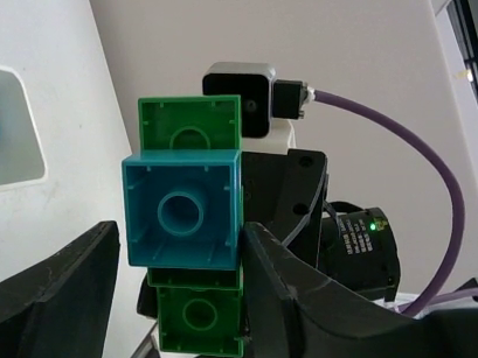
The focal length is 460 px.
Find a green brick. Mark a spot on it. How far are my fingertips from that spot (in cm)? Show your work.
Where the fingertips would meet: at (185, 231), depth ≈ 14.9 cm
Green brick: at (173, 123), depth ≈ 14.7 cm
Forward = object depth - fingertip depth = 14.7 - 14.9 = -0.2 cm
Right of the fingertips ≈ -0.4 cm
Down from the fingertips ≈ -3.5 cm
Distance = sqrt(forward^2 + right^2 + down^2) = sqrt((-0.2)^2 + (-0.4)^2 + (-3.5)^2) = 3.5 cm
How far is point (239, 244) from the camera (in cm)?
14.0
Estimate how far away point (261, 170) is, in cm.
25.1
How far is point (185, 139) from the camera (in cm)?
14.8
